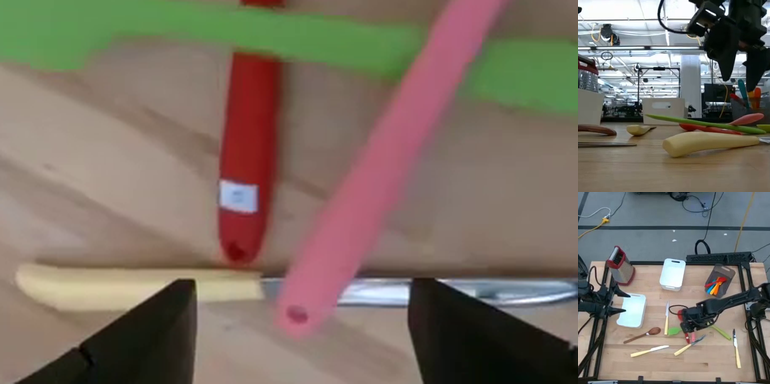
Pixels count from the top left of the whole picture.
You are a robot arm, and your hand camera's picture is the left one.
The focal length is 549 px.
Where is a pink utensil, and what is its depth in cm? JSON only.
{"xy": [432, 70], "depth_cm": 13.3}
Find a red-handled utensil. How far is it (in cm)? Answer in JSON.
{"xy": [255, 70], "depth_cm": 15.8}
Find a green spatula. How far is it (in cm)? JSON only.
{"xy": [44, 10], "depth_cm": 15.4}
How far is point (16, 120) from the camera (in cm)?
20.6
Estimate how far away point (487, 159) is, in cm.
16.0
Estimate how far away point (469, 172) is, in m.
0.163
